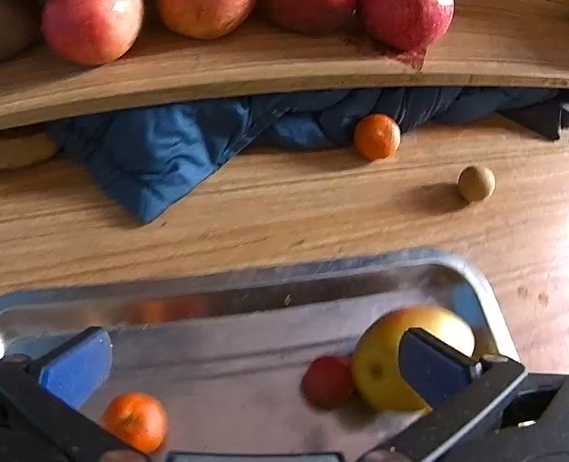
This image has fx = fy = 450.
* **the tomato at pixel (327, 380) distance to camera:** 20.8 cm
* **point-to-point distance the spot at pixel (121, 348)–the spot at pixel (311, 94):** 19.4 cm
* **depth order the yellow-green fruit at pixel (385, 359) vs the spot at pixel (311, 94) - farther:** the spot at pixel (311, 94)
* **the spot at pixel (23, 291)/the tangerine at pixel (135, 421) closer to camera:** the tangerine at pixel (135, 421)
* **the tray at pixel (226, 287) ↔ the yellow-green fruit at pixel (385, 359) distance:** 9.1 cm
